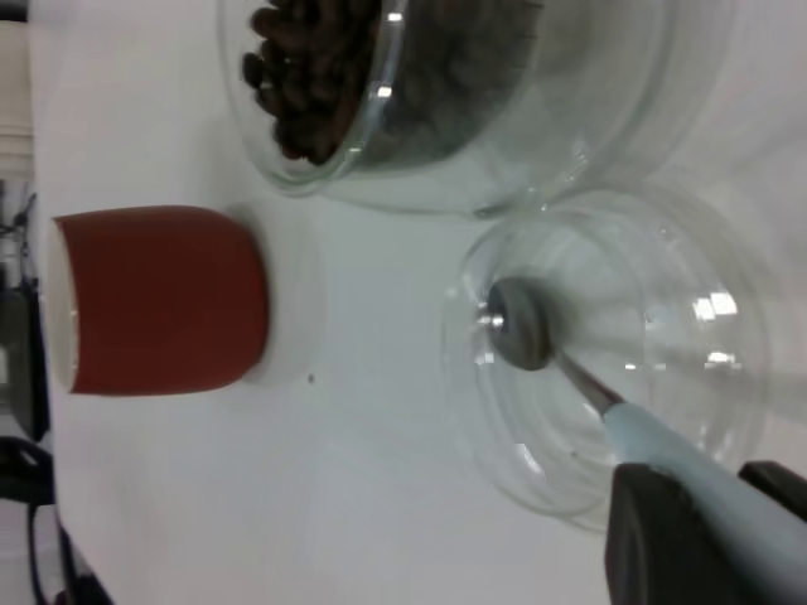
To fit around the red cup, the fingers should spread 11.2 centimeters.
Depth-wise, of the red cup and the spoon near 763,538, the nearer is the spoon.
